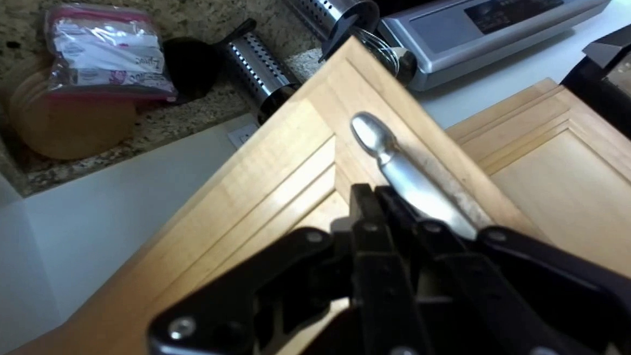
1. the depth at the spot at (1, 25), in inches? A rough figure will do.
About 22 in.
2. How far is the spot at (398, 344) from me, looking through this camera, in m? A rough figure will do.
About 0.07 m.
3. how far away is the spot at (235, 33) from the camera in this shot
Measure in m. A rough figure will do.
About 0.78 m.
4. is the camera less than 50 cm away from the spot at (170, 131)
No.
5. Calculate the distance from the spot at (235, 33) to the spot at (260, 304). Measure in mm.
About 764 mm.
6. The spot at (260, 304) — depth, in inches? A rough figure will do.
About 4 in.
